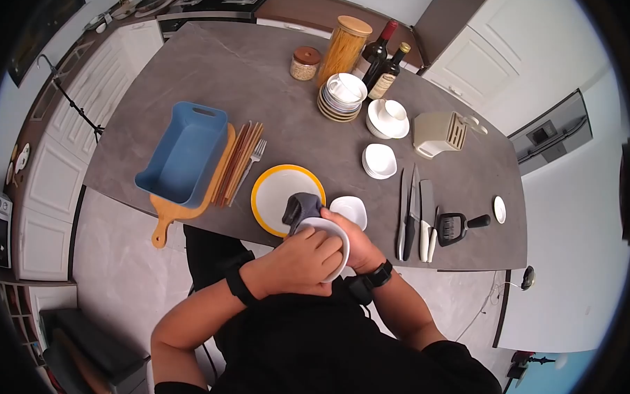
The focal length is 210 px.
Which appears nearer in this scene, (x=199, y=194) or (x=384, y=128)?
(x=199, y=194)

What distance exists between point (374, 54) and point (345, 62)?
0.09 meters

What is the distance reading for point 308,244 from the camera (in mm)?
316

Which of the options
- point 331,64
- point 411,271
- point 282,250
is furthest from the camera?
point 411,271

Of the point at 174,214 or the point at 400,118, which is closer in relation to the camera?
the point at 174,214

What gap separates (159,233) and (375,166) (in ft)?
1.98

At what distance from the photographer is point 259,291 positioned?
29.1 centimetres

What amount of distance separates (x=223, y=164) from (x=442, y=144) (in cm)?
68.7

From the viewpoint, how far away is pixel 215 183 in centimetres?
49.3

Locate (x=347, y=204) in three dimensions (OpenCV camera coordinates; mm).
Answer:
(82, 20, 536)

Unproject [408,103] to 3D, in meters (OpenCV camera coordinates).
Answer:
(0.401, -0.395, 0.785)

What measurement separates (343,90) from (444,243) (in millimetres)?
566

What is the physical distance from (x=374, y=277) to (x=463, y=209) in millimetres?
557

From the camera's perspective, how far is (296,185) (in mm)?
509

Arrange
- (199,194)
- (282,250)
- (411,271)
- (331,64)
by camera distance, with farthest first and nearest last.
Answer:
(411,271) > (331,64) > (199,194) > (282,250)

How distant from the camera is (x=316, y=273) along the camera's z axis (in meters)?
0.30

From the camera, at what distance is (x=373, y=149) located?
57.4 centimetres

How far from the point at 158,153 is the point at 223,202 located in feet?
0.70

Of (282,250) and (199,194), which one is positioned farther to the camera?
(199,194)

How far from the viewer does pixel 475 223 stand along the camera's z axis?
0.50m

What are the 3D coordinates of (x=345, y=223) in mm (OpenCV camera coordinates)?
(50, 43, 343)

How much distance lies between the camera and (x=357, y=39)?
17.78 inches

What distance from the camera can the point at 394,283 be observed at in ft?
1.21
